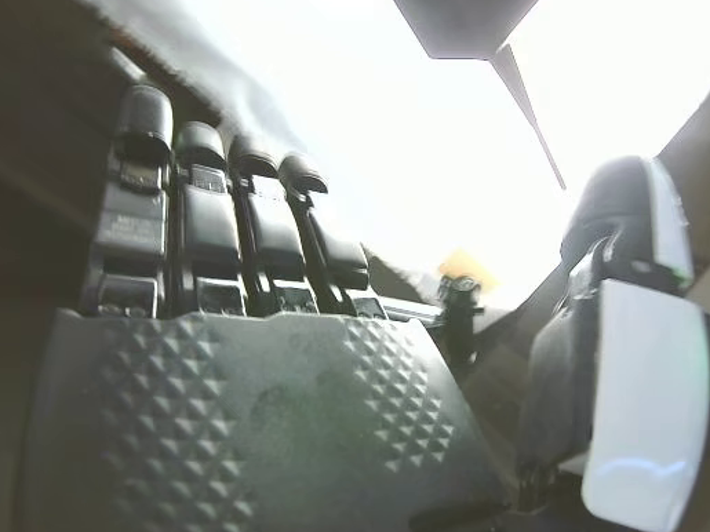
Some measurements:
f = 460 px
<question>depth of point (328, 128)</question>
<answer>~21.5 inches</answer>
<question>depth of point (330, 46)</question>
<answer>~19.7 inches</answer>
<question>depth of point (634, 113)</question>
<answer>~28.6 inches</answer>
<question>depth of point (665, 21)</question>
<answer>~26.0 inches</answer>
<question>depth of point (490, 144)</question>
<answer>~25.1 inches</answer>
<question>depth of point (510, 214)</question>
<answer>~28.1 inches</answer>
